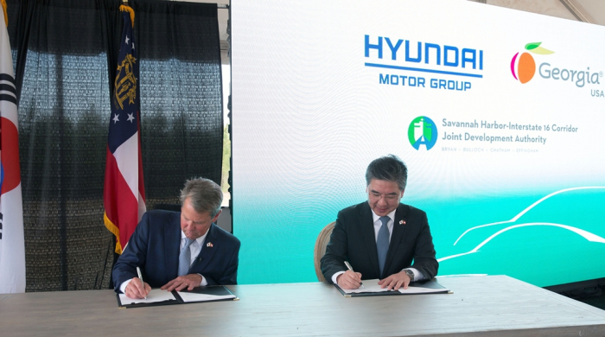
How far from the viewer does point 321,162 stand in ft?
12.8

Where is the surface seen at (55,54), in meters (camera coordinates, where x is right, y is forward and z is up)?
(-1.75, 3.33, 0.81)

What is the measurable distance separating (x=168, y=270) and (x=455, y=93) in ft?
10.4

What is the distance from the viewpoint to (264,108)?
12.0 feet

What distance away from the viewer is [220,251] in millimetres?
2381

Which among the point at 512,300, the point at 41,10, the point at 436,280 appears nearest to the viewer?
the point at 512,300

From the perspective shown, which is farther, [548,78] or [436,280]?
[548,78]

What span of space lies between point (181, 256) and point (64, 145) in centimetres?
163

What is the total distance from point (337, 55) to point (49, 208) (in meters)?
2.50

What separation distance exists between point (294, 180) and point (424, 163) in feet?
4.27

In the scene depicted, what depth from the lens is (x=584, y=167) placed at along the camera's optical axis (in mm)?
5082

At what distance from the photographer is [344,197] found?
399 centimetres

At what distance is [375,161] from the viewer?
248 cm

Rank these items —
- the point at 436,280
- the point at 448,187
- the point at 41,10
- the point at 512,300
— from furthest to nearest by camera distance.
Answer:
the point at 448,187 > the point at 41,10 > the point at 436,280 > the point at 512,300

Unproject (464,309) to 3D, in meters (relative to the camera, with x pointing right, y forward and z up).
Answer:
(0.67, 1.94, -0.58)

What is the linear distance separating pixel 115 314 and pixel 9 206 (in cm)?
168

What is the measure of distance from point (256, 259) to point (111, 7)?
2.18m

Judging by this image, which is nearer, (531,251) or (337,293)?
(337,293)

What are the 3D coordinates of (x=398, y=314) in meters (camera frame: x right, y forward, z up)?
(0.38, 1.85, -0.57)

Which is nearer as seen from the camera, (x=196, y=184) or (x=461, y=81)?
(x=196, y=184)

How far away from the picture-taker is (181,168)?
3607 mm

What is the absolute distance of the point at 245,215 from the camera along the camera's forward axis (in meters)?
3.62

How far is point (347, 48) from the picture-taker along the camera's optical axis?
3.97 meters
